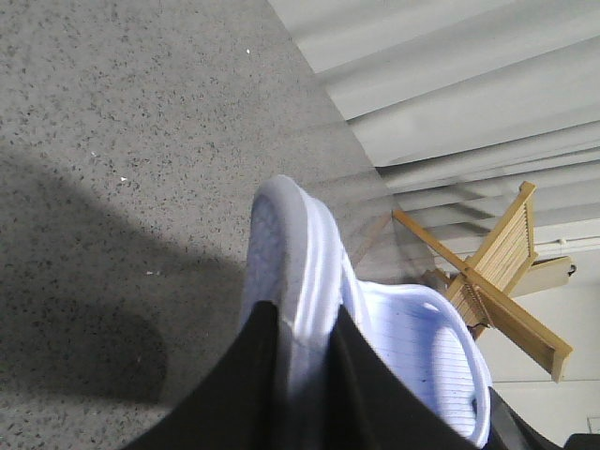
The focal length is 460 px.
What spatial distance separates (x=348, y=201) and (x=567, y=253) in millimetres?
959

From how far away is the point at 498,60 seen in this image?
65.8cm

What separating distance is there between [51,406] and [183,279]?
4.63 inches

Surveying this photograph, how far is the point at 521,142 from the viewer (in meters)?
0.851

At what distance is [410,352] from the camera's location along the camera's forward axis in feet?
0.938

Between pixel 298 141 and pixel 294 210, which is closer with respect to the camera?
pixel 294 210

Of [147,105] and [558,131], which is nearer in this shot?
[147,105]

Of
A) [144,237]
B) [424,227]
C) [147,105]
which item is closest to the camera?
[144,237]

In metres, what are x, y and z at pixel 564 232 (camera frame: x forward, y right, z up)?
(1.214, 0.687, -0.067)

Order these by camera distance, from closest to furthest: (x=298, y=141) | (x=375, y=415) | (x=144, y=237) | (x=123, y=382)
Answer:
(x=375, y=415) < (x=123, y=382) < (x=144, y=237) < (x=298, y=141)

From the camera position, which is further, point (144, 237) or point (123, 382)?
point (144, 237)

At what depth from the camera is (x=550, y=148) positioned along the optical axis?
0.870m

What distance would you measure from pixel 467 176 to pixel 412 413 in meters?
0.989

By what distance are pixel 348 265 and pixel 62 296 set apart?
165 mm

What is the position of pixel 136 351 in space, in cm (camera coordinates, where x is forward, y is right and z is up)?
(27.8, -9.8, -8.7)

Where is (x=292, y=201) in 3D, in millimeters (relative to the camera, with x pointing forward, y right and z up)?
(123, -2, 1)

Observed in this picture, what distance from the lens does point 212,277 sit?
1.177 feet

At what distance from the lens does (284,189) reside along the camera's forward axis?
132mm

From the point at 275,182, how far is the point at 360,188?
65.7 cm

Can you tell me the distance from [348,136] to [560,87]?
12.97 inches

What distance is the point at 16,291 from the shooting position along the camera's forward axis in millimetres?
218

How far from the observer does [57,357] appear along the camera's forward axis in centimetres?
23.2

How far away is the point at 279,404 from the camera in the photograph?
9.1cm

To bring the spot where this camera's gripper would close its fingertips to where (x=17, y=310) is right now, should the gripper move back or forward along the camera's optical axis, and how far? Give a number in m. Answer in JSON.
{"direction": "forward", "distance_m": 0.101}

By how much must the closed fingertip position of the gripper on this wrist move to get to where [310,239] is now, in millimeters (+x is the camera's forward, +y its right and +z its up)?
(-6, 3, 25)

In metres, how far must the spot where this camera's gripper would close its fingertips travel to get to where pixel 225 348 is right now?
0.262

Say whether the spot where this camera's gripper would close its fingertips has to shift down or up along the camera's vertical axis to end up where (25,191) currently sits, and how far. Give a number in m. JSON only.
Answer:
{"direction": "up", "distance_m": 0.040}
